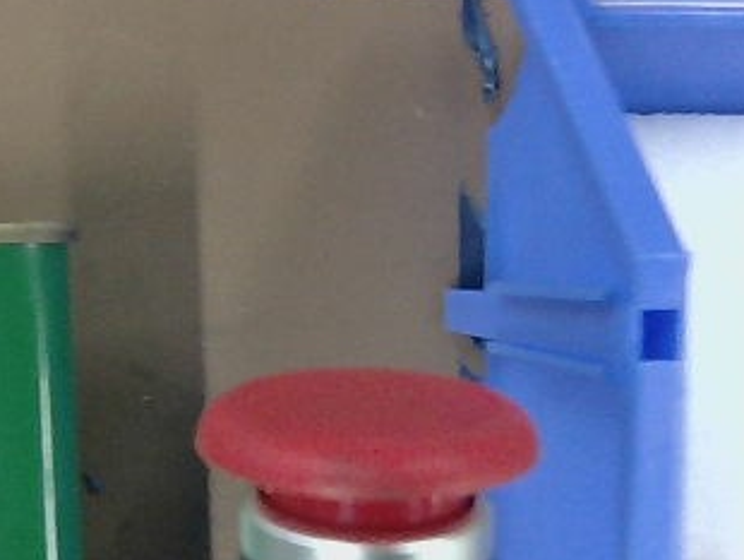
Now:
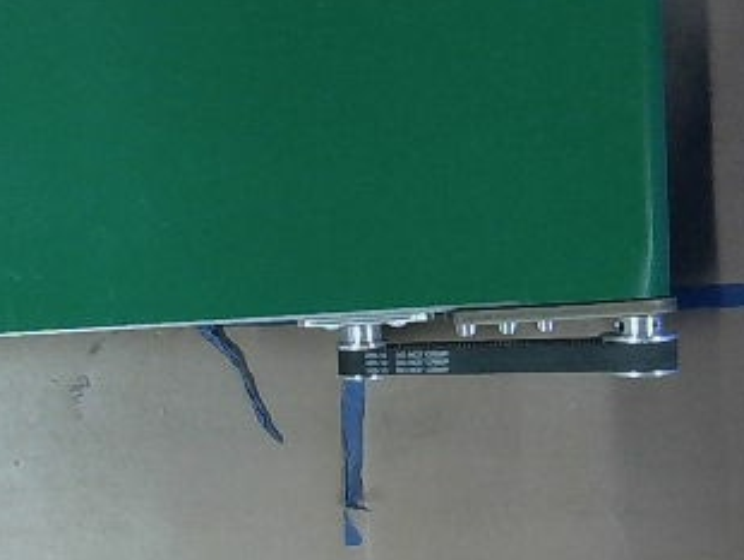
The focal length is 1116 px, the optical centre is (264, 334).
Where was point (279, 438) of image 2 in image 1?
out of view
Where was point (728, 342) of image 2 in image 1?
out of view
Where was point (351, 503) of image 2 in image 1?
out of view
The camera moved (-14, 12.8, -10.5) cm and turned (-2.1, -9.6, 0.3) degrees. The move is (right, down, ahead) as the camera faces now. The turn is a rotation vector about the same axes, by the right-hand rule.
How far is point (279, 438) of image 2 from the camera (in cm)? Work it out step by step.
Same point in image 1: out of view, so can't triangulate
Estimated depth ≈ 48.2 cm
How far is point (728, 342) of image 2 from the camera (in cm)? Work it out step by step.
Same point in image 1: out of view, so can't triangulate
Estimated depth ≈ 46.9 cm
